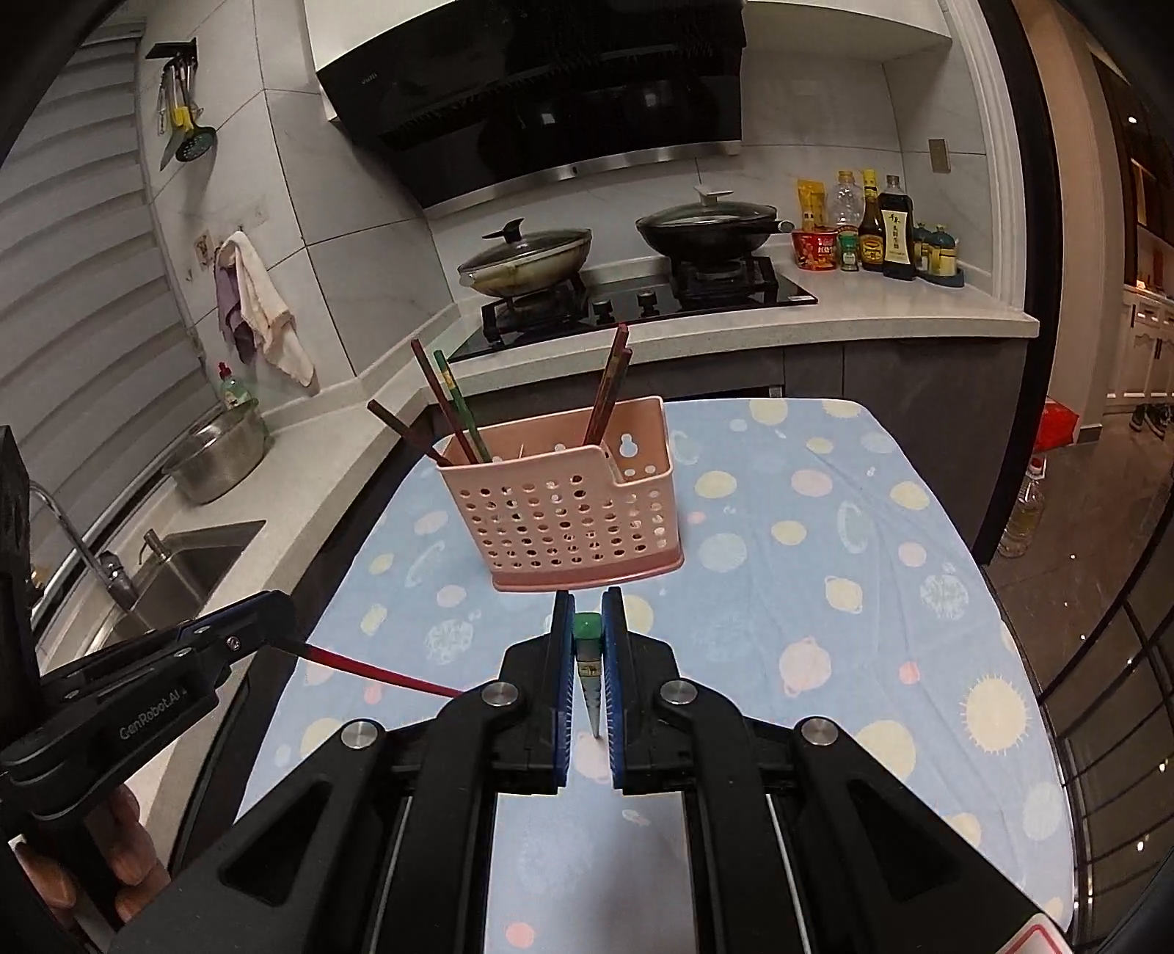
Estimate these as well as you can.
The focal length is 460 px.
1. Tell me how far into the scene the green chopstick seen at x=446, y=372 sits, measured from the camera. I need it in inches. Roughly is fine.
15 inches
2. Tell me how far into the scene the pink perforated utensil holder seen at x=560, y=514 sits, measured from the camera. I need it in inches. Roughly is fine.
15 inches
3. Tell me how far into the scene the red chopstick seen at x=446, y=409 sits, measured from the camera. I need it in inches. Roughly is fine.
14 inches
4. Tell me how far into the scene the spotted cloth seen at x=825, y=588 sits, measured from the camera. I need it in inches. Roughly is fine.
14 inches
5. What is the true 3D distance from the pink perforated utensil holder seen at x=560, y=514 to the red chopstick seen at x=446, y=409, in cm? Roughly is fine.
13 centimetres
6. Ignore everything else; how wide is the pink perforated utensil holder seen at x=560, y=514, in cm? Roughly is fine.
18 centimetres
